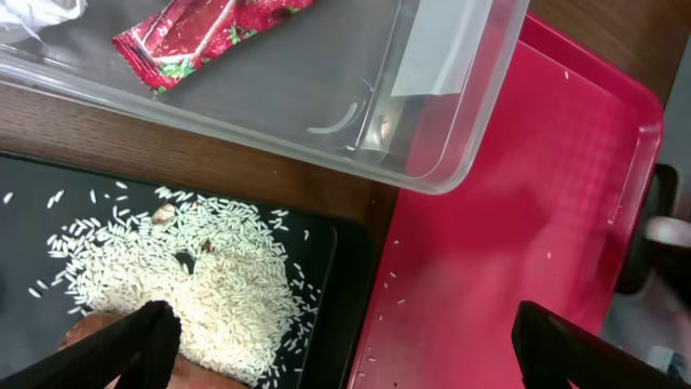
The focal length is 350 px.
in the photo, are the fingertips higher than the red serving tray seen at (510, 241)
no
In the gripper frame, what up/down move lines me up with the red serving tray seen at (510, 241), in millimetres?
107 millimetres down
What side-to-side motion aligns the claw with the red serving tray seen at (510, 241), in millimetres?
151 millimetres right
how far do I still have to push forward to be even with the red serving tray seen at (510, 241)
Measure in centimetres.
~20.0 centimetres
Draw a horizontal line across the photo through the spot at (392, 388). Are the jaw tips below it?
no
